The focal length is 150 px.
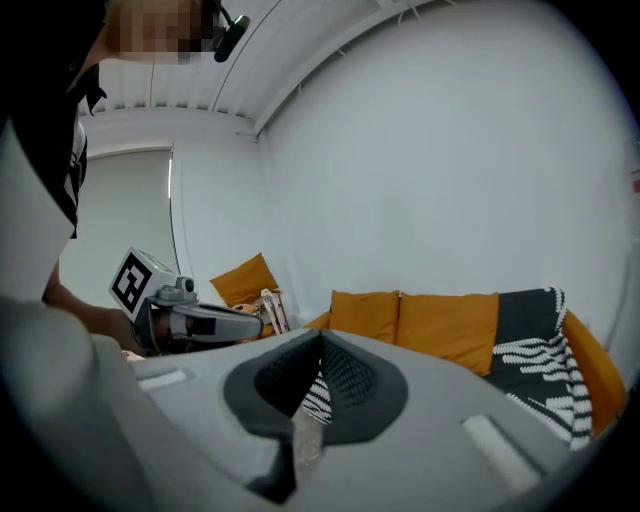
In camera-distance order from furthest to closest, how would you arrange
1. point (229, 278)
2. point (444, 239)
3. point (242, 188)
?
point (242, 188), point (229, 278), point (444, 239)

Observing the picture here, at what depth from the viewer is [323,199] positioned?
3.922ft

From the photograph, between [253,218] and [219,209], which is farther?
[253,218]

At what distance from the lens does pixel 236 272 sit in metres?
1.248

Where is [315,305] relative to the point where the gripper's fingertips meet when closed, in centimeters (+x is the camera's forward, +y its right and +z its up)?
(133.2, -4.1, -44.8)

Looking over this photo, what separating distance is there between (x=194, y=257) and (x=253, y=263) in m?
0.536

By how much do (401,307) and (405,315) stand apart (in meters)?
0.054

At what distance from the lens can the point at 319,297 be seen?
1.389 metres

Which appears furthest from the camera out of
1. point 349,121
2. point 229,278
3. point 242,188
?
point 242,188

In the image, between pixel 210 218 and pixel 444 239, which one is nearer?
pixel 444 239

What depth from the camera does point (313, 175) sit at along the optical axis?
1.220 m

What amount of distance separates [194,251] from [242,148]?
134.6 centimetres

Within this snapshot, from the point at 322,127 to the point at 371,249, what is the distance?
1.118m

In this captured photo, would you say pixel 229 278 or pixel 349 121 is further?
pixel 229 278

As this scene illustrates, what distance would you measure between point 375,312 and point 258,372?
3.103 feet

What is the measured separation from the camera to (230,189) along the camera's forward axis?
4.526ft

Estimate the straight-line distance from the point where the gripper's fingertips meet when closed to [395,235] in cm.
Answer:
92.4

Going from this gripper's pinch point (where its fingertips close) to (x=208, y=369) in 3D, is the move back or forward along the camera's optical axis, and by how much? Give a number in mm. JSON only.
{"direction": "back", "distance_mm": 66}

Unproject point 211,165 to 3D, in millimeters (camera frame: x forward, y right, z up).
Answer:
(1250, -1147, 940)

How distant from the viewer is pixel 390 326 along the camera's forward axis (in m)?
0.791

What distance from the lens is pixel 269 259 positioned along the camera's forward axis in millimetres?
1582

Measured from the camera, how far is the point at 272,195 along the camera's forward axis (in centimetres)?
161.7

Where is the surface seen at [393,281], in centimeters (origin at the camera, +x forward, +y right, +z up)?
(92.3, 47.8, -17.6)

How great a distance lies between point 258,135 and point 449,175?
2198 mm

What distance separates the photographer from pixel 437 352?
546 mm

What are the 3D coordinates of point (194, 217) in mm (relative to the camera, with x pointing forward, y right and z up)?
(1121, -1146, 338)

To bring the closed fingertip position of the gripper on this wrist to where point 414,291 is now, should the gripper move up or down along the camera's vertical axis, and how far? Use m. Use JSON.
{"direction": "down", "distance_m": 0.177}
